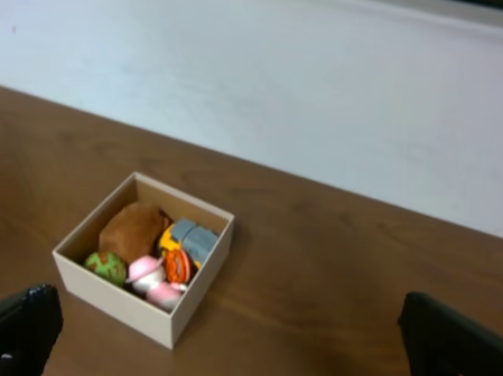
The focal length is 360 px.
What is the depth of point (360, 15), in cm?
55.1
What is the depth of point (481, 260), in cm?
67.9
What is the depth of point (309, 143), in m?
0.730
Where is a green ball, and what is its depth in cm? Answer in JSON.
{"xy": [104, 263], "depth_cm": 51.9}
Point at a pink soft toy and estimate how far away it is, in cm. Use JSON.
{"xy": [147, 273], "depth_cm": 52.5}
